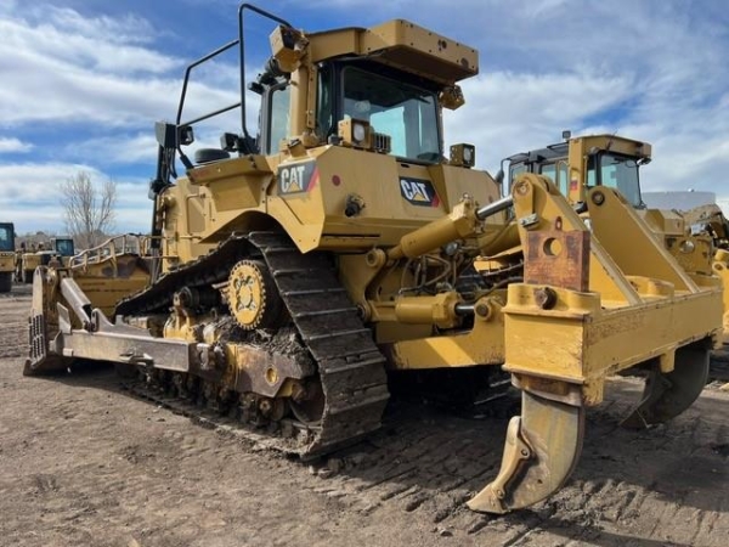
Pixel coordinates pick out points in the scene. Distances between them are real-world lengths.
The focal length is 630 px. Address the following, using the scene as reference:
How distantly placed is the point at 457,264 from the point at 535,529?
2.15 m

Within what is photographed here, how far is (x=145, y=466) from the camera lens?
4297mm

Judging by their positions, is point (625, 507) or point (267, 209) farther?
point (267, 209)

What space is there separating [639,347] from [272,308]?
2373mm

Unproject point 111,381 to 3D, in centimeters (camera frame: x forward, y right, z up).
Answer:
(695, -279, -118)

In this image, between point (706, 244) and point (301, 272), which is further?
point (706, 244)

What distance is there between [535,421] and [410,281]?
1724mm

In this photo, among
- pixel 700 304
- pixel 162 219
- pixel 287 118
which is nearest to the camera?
pixel 700 304

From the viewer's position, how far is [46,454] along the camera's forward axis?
180 inches

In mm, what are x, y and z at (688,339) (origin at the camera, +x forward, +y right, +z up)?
(3768, 1934, -396)

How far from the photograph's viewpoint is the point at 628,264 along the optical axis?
434cm

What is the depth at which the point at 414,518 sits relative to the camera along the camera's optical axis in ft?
11.2

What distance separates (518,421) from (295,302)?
1.64 meters

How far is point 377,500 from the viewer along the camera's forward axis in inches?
144

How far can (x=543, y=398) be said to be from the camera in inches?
121

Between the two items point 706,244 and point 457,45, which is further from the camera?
point 706,244

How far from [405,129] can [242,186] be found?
141 centimetres

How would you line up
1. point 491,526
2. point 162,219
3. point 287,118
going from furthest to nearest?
1. point 162,219
2. point 287,118
3. point 491,526

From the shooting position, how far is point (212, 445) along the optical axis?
15.3ft

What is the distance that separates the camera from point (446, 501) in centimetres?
360

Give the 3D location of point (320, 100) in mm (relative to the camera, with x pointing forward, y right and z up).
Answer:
(4586, -322, 1259)

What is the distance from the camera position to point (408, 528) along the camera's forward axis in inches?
130

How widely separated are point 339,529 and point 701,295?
8.54 ft
